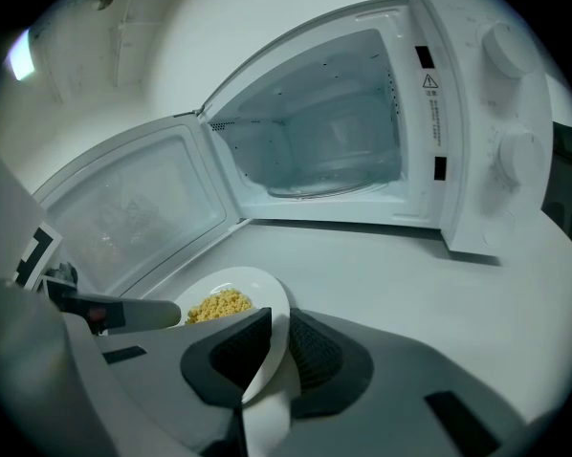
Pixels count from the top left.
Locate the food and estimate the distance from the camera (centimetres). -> (217, 305), 13.1 centimetres
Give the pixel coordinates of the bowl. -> (262, 299)
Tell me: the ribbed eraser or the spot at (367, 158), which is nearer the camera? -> not found
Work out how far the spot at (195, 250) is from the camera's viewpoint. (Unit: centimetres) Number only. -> 23.4
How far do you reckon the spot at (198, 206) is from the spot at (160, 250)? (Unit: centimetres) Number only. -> 10.1
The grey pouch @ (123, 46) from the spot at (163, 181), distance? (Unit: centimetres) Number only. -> not in the image
